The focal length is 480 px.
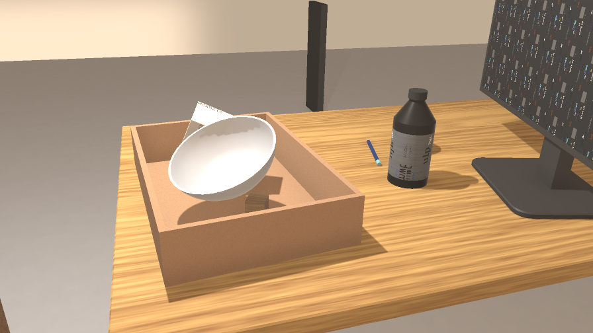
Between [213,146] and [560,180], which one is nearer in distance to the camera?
[213,146]

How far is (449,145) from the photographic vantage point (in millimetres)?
1002

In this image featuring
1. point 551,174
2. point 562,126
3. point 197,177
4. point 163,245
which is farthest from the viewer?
point 551,174

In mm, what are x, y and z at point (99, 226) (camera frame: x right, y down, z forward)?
(-790, 240, 1918)

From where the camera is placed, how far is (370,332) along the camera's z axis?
1404 millimetres

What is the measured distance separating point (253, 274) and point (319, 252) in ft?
0.316

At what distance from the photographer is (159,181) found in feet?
2.656

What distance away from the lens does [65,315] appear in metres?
1.446

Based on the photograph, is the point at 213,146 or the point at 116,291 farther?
the point at 213,146

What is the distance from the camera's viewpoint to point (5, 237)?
1.830 metres

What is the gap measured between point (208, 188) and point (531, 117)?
0.573m

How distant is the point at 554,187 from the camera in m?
0.793

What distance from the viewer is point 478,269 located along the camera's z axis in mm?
601

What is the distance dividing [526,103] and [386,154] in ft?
0.876

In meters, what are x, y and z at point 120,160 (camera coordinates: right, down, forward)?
(-0.330, -0.012, 0.896)

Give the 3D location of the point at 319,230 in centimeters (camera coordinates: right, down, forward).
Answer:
(3.0, 8.2, 61.3)

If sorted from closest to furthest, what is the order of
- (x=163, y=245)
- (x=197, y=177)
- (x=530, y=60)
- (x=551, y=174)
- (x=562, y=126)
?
(x=163, y=245), (x=197, y=177), (x=562, y=126), (x=551, y=174), (x=530, y=60)

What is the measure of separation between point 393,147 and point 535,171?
27.7cm

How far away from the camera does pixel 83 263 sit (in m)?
1.685

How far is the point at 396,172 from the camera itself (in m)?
0.809

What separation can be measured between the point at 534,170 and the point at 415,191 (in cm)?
24.0

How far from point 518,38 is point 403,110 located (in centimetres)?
30.1
